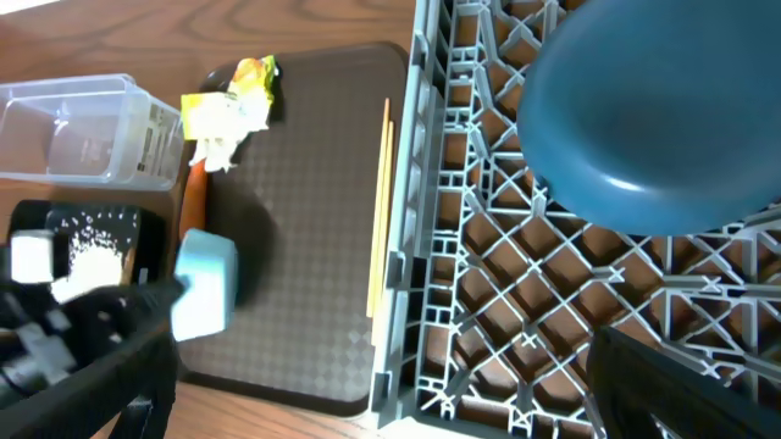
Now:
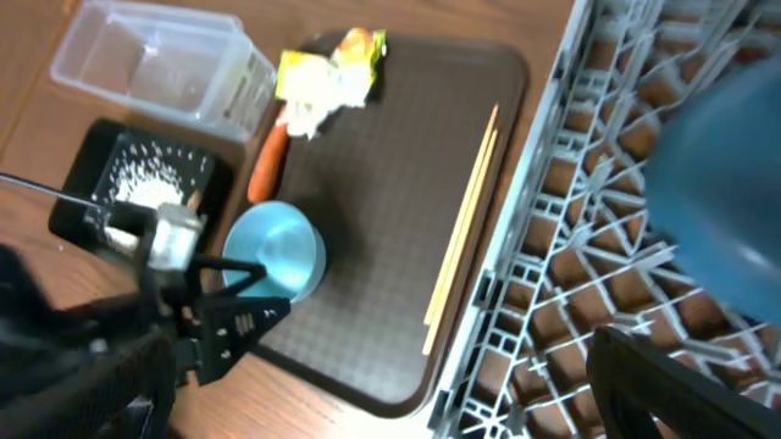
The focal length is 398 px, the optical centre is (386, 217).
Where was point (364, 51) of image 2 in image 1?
[256, 78]
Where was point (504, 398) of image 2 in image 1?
[451, 366]
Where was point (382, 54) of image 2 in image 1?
[275, 76]
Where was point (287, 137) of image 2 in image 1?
[206, 174]
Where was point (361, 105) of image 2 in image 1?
[265, 128]
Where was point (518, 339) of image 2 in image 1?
[450, 309]
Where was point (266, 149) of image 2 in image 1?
[188, 190]
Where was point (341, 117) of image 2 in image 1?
[251, 144]
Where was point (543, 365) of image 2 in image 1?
[478, 326]
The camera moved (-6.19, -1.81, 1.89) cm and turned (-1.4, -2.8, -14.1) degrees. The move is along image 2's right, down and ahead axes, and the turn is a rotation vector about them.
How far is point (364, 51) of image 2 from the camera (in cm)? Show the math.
In image 1: (256, 78)
Lens distortion: small
Corrected for the turn = (256, 78) rotated by (1.4, 2.8, 14.1) degrees = (314, 44)
Parallax in x = 314 − 364 = -50 px
Pixels from centre = 314 − 386 = -72 px
Depth = (focal length × move right − pixels from centre × move ahead) ÷ parallax = (398 × (-6.19) − (-72) × 1.89) ÷ (-50) = (-2463.62 − (-136.08)) ÷ (-50) = -2327.54 ÷ (-50) = 46.6 cm
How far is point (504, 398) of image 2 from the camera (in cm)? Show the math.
In image 1: (451, 366)
Lens distortion: small
Corrected for the turn = (451, 366) rotated by (1.4, 2.8, 14.1) degrees = (433, 370)
Parallax in x = 433 − 504 = -71 px
Pixels from centre = 433 − 386 = 47 px
Depth = (focal length × move right − pixels from centre × move ahead) ÷ parallax = (398 × (-6.19) − 47 × 1.89) ÷ (-71) = (-2463.62 − 88.83) ÷ (-71) = -2552.45 ÷ (-71) = 35.9 cm
